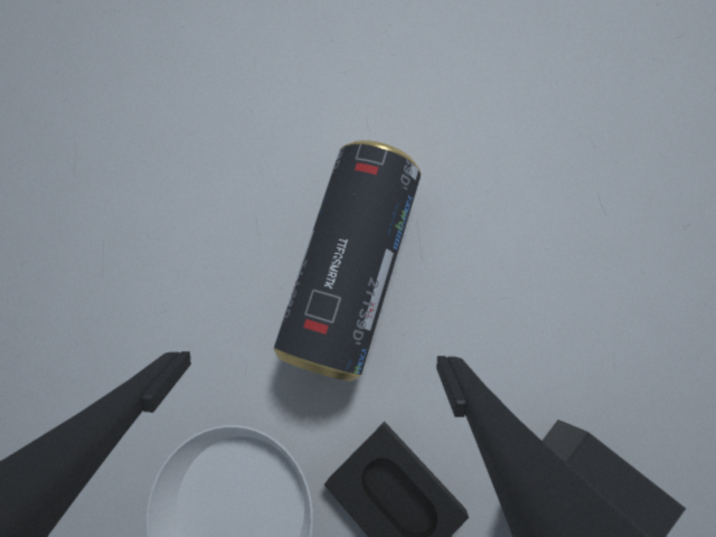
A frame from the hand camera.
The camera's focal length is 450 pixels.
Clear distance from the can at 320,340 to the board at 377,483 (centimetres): 3
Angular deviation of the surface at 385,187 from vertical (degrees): 63
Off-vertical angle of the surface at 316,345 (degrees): 85
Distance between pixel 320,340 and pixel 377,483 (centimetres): 10
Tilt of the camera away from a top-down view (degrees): 14
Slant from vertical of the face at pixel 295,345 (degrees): 71
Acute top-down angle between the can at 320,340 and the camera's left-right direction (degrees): 73
